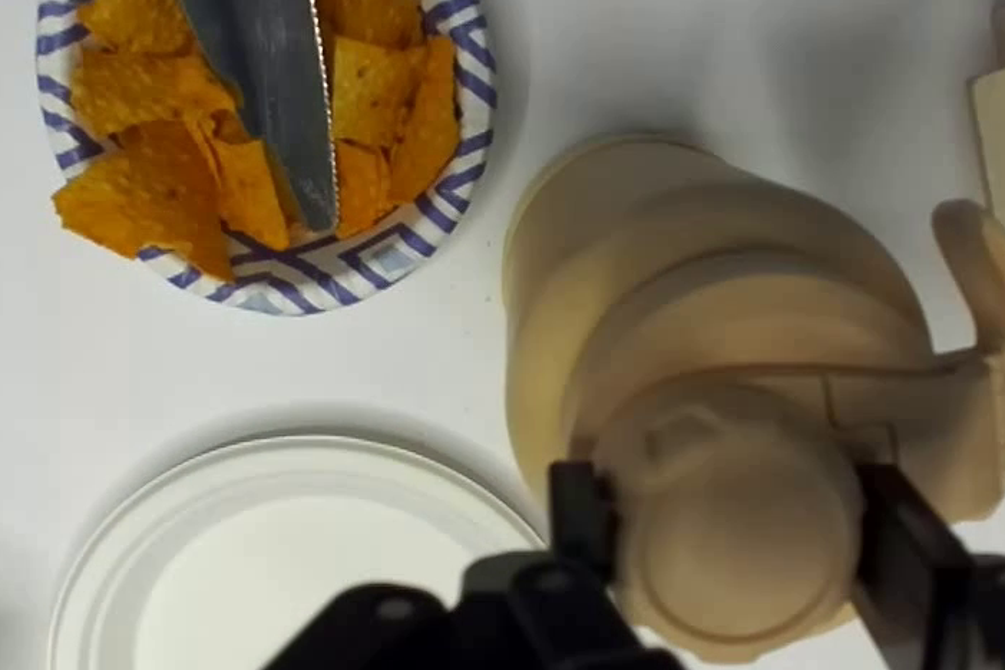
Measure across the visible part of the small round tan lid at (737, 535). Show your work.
Real size ≈ 4.3 cm
Edge pixels: (714, 384), (756, 658)
Size in the image = √((756 − 714)² + (658 − 384)²) = 277 px
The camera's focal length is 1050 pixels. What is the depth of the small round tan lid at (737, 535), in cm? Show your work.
Depth = focal length × real size / size in the image = 1050 × 4.3 / 277 = 16.3 cm
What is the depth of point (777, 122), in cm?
39.3
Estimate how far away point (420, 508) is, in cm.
42.8
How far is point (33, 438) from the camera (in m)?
0.420
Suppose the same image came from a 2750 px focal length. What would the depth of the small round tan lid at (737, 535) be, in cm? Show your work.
Depth = focal length × real size / size in the image = 2750 × 4.3 / 277 = 42.7 cm
